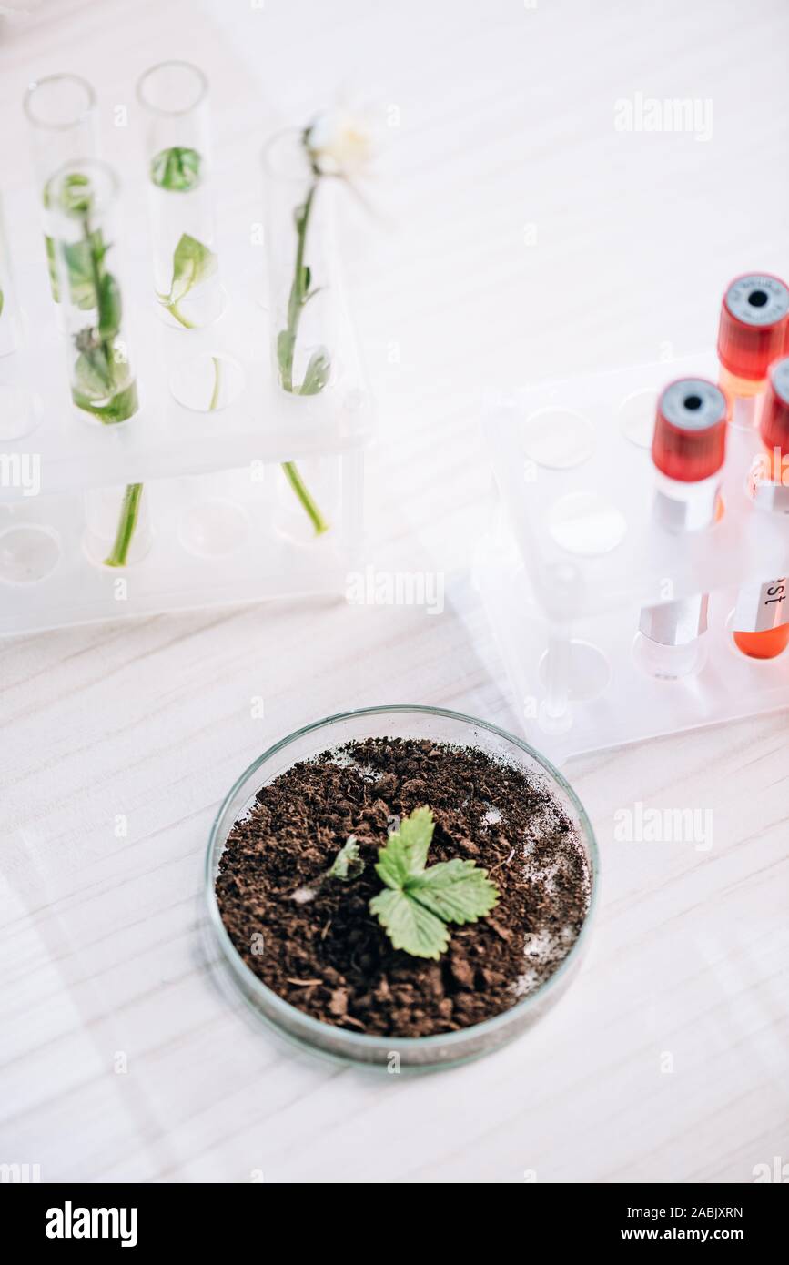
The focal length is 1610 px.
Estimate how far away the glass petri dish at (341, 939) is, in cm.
37.5
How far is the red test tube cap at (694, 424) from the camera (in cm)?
35.1
